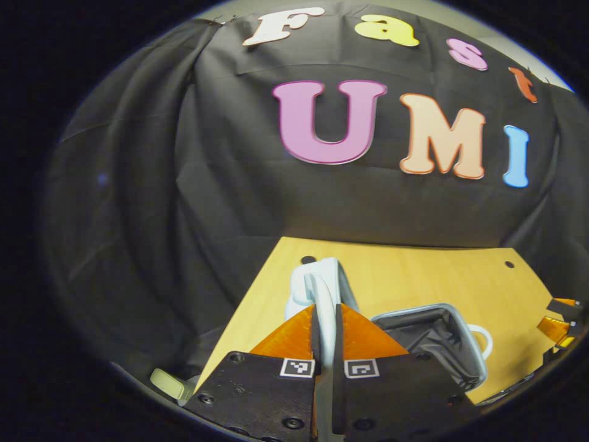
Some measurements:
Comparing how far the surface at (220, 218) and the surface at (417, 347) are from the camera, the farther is the surface at (220, 218).
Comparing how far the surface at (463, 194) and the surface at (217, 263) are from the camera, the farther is the surface at (217, 263).
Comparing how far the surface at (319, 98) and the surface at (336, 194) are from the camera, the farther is the surface at (336, 194).
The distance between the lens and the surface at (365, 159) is 0.542 m.
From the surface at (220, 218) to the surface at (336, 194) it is 0.484 m.
